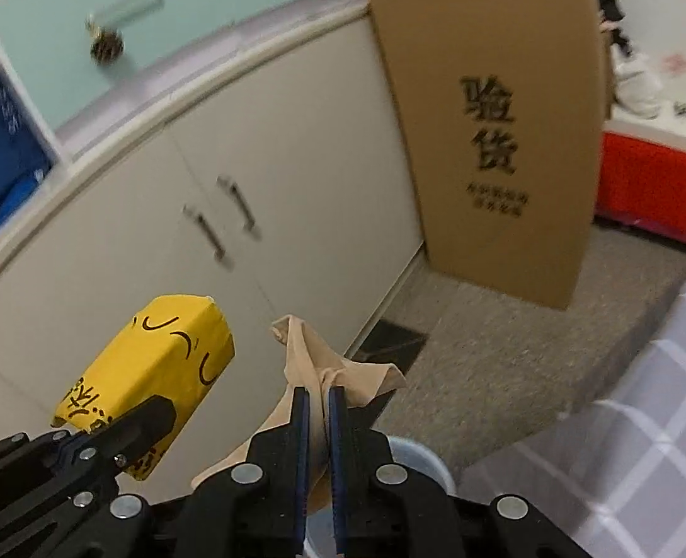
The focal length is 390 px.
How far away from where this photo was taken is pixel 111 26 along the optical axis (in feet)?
1.306

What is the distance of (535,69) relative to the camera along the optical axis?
0.557m

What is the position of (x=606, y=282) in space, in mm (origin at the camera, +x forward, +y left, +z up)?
(930, -759, 0)

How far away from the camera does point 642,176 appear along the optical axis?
834 mm

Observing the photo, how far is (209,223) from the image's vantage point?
53.9cm

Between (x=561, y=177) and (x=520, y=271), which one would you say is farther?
(x=520, y=271)

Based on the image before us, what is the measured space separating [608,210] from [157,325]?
1257mm

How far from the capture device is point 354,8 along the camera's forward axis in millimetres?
653

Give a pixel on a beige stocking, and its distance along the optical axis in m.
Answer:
(317, 362), 0.136 m

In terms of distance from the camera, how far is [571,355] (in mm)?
828

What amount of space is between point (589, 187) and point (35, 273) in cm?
93.1

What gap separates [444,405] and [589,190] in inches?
22.61

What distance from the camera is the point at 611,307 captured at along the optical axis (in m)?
0.876

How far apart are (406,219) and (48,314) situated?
84.1cm

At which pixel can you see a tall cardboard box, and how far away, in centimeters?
[500, 120], 68.1 centimeters

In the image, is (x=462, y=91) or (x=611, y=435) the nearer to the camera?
(x=611, y=435)

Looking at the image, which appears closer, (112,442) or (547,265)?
(112,442)

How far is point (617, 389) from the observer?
0.131m

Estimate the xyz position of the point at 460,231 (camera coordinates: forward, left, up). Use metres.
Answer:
(0.967, -0.303, 0.125)

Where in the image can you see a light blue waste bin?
(419, 463)
